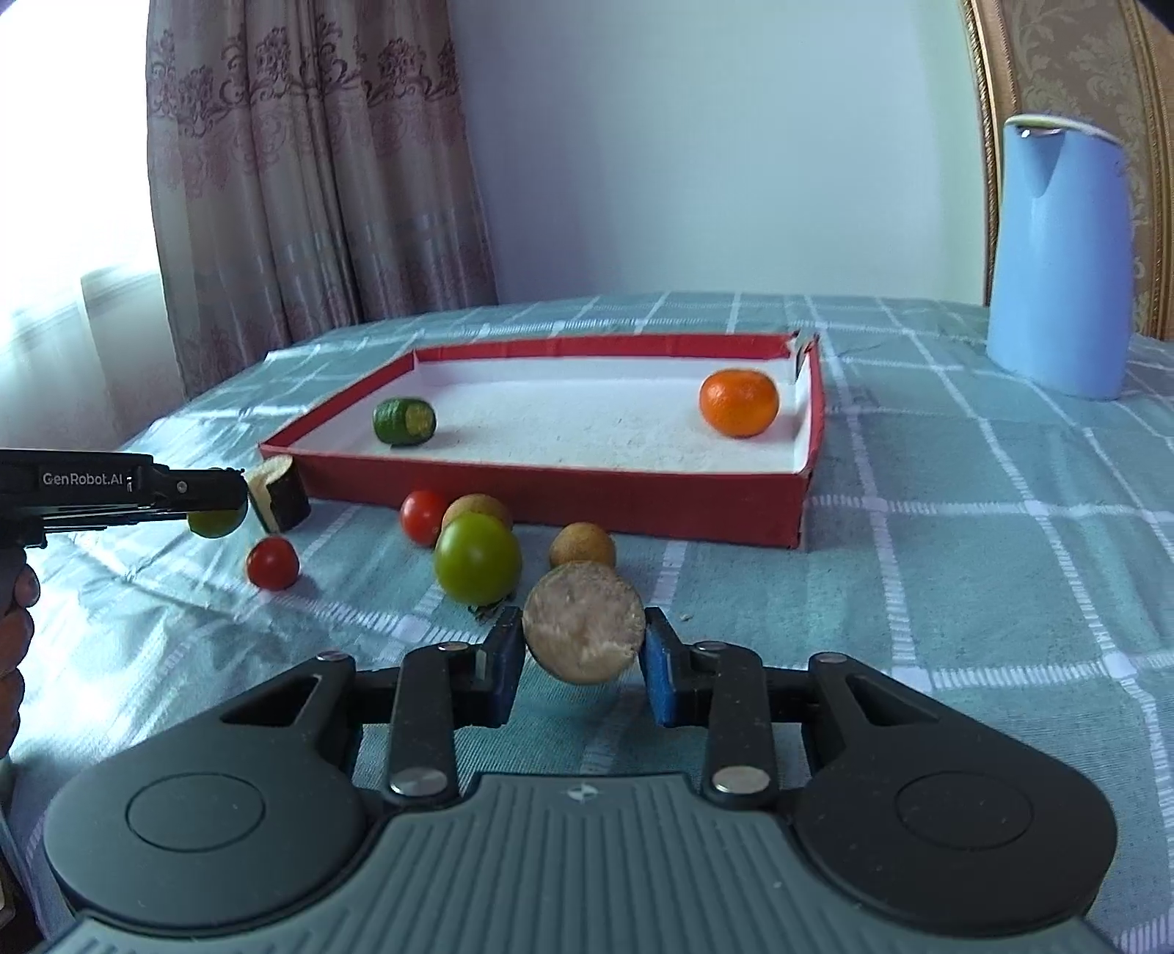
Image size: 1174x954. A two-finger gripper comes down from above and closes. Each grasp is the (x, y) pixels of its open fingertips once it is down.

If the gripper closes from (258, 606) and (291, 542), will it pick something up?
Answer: Yes

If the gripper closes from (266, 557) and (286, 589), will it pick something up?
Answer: Yes

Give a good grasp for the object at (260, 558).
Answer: [[237, 609], [307, 537]]

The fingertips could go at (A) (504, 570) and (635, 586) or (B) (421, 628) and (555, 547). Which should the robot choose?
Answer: B

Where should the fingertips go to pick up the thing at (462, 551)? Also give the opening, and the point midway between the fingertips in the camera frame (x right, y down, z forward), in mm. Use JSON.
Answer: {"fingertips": [[414, 600], [551, 560]], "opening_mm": 56, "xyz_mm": [-37, 35, 207]}

